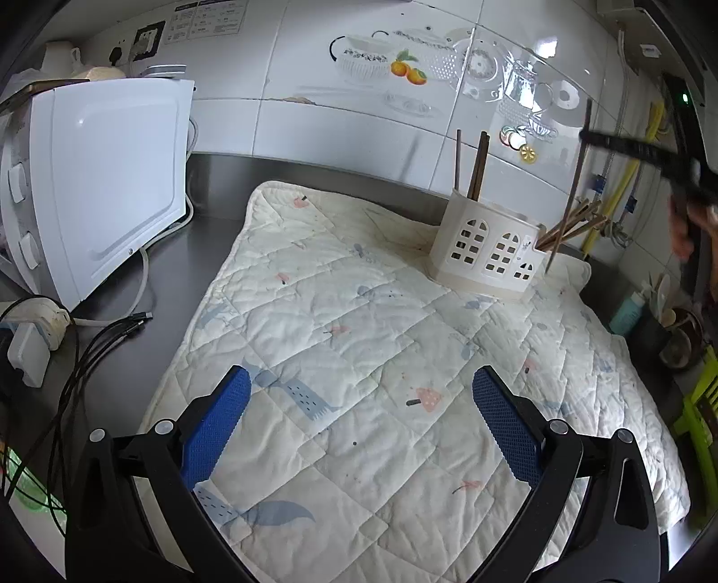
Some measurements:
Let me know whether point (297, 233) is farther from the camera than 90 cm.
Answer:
No
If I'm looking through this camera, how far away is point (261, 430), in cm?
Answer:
17.6
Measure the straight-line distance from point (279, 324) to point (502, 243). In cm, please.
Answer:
33.5
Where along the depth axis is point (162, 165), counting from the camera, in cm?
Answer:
29.3
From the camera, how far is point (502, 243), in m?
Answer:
0.381
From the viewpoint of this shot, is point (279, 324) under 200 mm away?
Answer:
No
